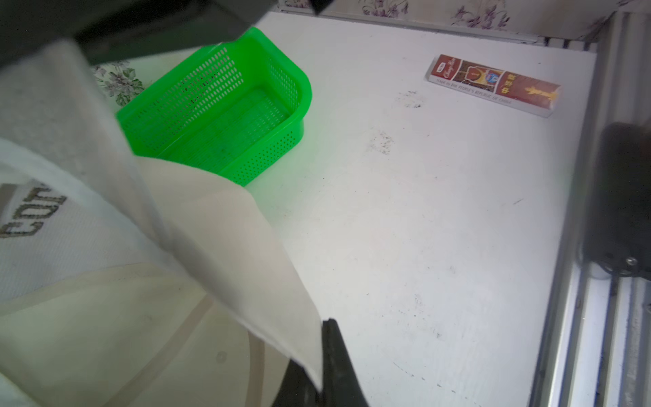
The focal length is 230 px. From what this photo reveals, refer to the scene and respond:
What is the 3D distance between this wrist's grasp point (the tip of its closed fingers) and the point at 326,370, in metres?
0.03

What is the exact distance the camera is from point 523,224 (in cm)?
32.0

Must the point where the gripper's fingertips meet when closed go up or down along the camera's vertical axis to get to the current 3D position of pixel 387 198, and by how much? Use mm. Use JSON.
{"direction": "up", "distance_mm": 54}

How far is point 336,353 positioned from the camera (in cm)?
7.4

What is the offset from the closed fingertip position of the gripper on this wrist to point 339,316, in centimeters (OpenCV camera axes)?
(2.6, 10.6, 23.2)

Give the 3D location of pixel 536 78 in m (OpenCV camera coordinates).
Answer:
(0.362, -0.192, 0.383)

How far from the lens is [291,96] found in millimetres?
421

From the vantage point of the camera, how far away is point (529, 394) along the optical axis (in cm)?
26.4

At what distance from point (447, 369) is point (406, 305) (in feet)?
0.26

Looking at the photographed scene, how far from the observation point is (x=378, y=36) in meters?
0.49

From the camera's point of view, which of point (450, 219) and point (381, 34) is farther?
point (381, 34)

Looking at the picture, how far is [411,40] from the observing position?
0.47m

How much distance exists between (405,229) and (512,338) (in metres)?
0.17

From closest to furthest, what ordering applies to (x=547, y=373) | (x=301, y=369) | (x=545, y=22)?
(x=301, y=369) < (x=547, y=373) < (x=545, y=22)

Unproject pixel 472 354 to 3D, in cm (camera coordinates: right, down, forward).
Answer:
(18.9, 18.0, 28.5)

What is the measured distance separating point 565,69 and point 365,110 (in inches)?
13.07

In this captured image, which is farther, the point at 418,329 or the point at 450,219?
the point at 450,219

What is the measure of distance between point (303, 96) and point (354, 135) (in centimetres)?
11.9

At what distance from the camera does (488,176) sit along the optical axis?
0.35 meters

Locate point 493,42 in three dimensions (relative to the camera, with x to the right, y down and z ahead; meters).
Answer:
(0.320, -0.275, 0.423)

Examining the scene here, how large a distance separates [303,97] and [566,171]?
1.307ft

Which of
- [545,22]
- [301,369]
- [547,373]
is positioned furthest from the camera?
[545,22]

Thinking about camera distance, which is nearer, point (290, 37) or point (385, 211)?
point (385, 211)

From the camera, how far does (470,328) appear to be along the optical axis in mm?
294

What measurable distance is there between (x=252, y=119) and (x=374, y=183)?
0.28 m

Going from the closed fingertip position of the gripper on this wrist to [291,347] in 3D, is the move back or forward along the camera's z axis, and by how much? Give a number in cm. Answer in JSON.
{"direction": "back", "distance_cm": 2.6}

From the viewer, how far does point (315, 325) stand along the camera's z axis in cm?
8.4
